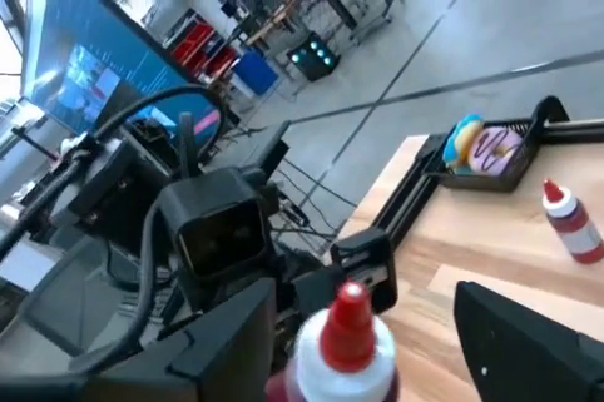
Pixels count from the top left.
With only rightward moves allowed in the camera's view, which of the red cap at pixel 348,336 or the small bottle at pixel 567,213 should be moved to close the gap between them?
the red cap
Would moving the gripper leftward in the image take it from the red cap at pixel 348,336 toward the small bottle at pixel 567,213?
no
